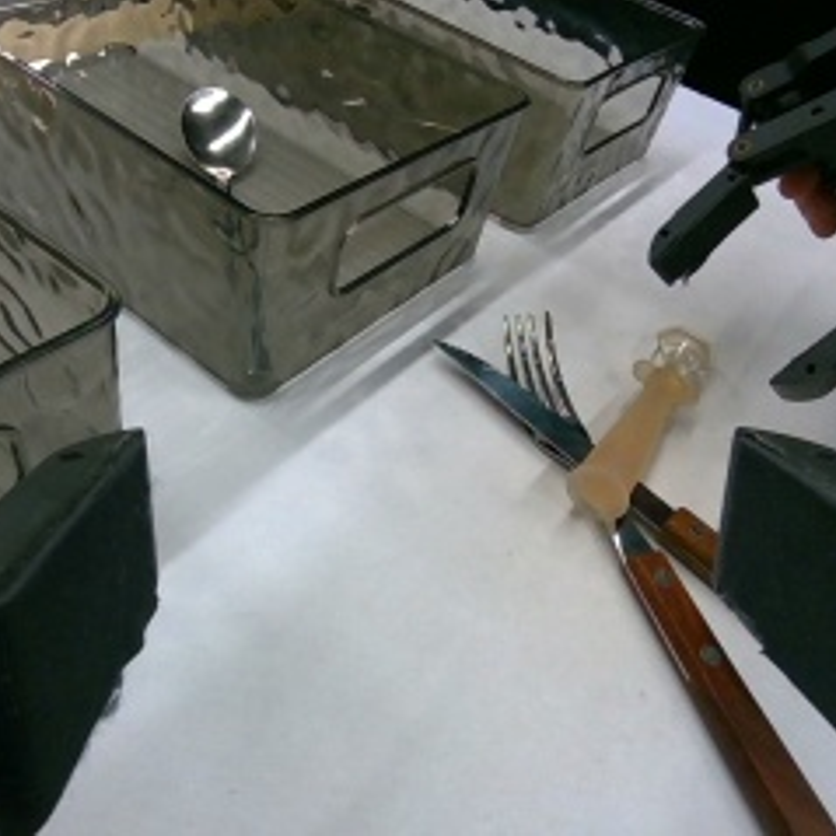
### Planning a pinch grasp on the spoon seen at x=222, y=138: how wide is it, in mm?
41 millimetres

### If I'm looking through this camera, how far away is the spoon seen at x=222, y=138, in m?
0.351 metres

